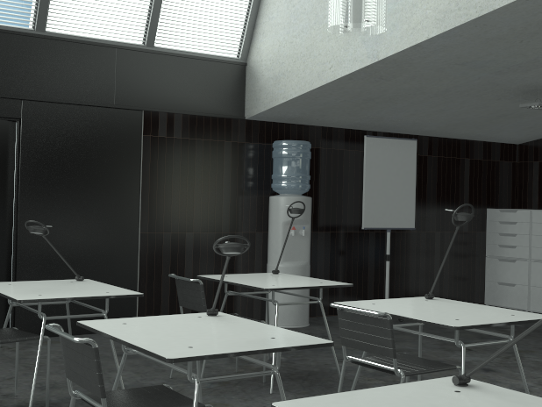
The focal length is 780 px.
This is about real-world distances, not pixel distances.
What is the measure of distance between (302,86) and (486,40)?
1.73 meters

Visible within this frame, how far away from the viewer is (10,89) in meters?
6.33

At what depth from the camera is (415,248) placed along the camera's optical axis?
8827 mm

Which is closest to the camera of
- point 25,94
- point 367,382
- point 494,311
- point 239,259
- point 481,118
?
point 494,311

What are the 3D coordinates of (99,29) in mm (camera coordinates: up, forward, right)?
(1519, 6770, -1496)

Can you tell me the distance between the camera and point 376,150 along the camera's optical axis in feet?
26.2

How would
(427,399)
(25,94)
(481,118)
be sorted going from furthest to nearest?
(481,118) > (25,94) > (427,399)

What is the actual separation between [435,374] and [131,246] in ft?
9.63

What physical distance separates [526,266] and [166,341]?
6882mm

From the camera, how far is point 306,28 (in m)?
6.78

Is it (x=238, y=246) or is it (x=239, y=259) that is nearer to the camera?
(x=238, y=246)

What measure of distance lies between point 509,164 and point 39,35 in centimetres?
594

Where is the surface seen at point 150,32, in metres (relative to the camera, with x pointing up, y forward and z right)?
(1.54, 6.97, -1.08)

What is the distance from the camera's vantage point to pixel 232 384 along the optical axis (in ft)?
16.5

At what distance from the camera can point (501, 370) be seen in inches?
222

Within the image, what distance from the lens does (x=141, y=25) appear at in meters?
6.93

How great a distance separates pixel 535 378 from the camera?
17.7 feet

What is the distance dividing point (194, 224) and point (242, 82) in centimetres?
147

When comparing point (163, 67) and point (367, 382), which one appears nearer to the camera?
point (367, 382)

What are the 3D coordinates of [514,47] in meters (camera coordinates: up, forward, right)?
(1.17, 5.85, 1.83)

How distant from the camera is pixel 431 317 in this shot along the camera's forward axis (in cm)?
366

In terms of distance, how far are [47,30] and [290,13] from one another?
2122 mm

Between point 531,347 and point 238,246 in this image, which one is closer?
point 238,246
